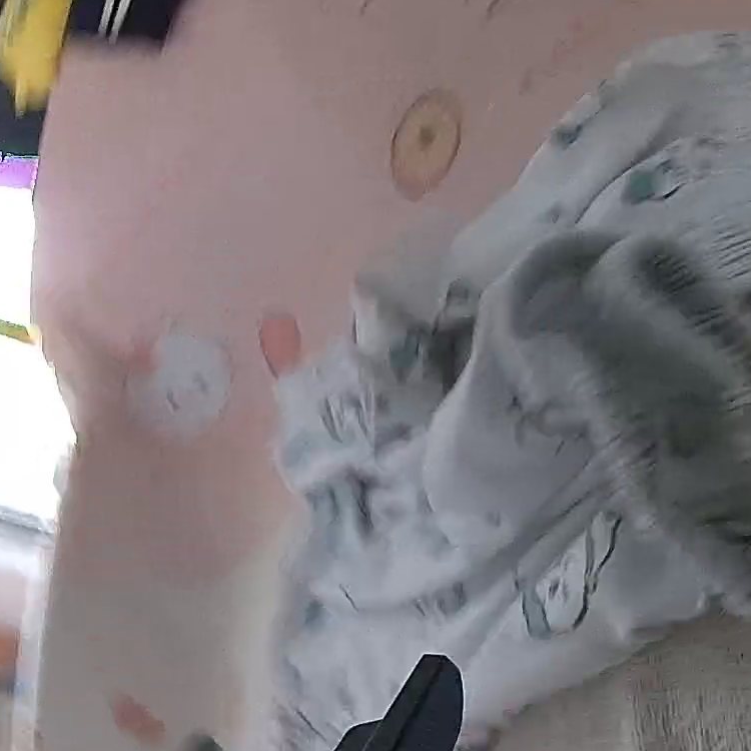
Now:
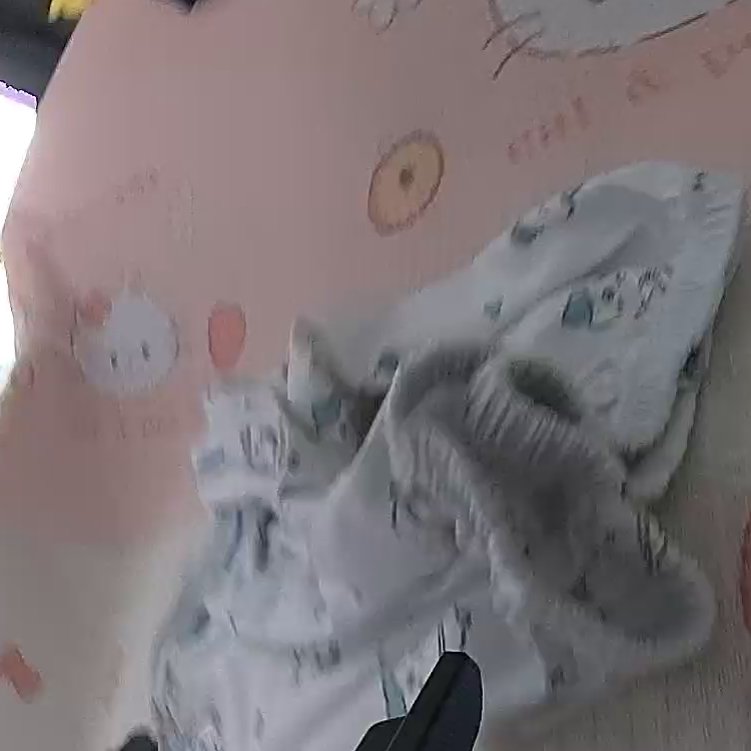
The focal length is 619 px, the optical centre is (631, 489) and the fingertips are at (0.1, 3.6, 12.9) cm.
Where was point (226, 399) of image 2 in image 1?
[297, 378]
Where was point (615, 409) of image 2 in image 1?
[711, 259]
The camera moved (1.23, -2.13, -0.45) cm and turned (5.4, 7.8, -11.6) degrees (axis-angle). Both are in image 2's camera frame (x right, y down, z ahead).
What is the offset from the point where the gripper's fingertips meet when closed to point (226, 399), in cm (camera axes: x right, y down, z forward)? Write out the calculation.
In image 1: (297, 378)
Lens distortion: too large to triangulate
Estimated depth ≈ 23.5 cm
Right of the camera ≈ -18.4 cm
Down from the camera ≈ -4.1 cm
From the fingertips = (right, down, depth) - fingertips = (-18.4, -4.1, 23.5) - (0.1, 3.6, 12.9) = (-18.5, -7.7, 10.6) cm
Between the fingers? no
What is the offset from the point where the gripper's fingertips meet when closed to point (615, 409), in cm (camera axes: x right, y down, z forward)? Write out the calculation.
In image 1: (711, 259)
Lens distortion: too large to triangulate
Estimated depth ≈ 15.4 cm
Right of the camera = (x - centre x) × depth / focal length = (615 - 631) × 15.4 / 619 = -0.4 cm
Down from the camera = (y - centre y) × depth / focal length = (409 - 489) × 15.4 / 619 = -2.0 cm
From the fingertips = (right, down, depth) - fingertips = (-0.4, -2.0, 15.4) - (0.1, 3.6, 12.9) = (-0.5, -5.6, 2.5) cm
Between the fingers? no
